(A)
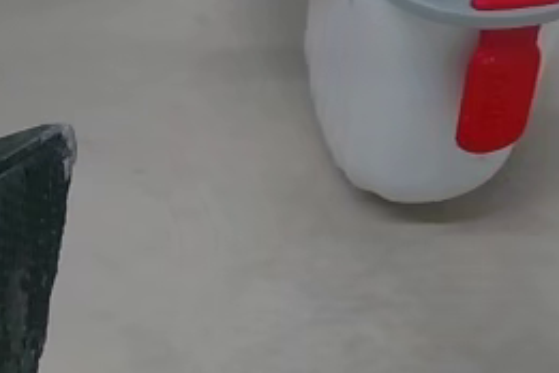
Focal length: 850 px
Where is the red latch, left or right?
right
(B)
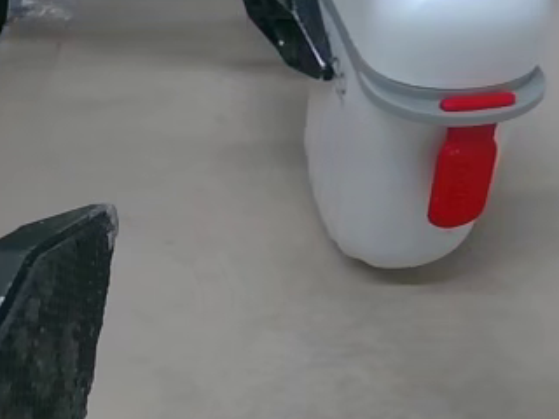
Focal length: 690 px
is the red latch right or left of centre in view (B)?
right
